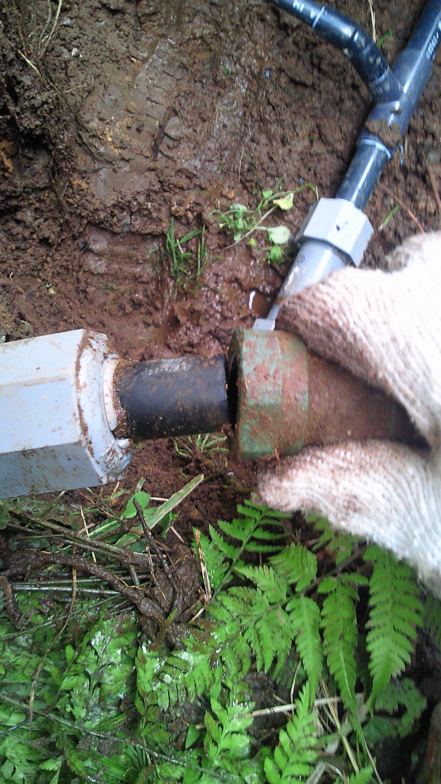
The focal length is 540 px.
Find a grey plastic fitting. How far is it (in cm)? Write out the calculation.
Position in the image: (322, 248)
Opposite edges: (258, 328), (355, 208)
Span in pixels = sqrt((355 - 258)**2 + (328 - 208)**2) = 154 px
Physical span ~ 10.1 cm
Depth = focal length * physical span / span in pixels = 540 * 10.1 / 154 = 35.4 cm
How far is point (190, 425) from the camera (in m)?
0.24
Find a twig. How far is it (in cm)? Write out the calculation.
Position in the image: (48, 650)
Opposite edges: (29, 739), (76, 570)
Span in pixels = sqrt((76 - 29)**2 + (739 - 570)**2) = 175 px
Physical span ~ 9.4 cm
Depth = focal length * physical span / span in pixels = 540 * 9.4 / 175 = 29.0 cm
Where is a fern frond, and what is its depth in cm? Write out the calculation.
Position in the image: (390, 617)
Opposite edges: (372, 703), (390, 553)
Span in pixels = sqrt((390 - 372)**2 + (703 - 553)**2) = 151 px
Physical span ~ 8.0 cm
Depth = focal length * physical span / span in pixels = 540 * 8.0 / 151 = 28.6 cm
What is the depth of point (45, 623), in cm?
31.4
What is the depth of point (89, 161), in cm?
37.0
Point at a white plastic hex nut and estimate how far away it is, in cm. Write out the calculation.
Position in the image: (337, 227)
Opposite edges: (307, 215), (368, 241)
Span in pixels = sqrt((368 - 307)**2 + (241 - 215)**2) = 66 px
Physical span ~ 4.3 cm
Depth = focal length * physical span / span in pixels = 540 * 4.3 / 66 = 35.2 cm
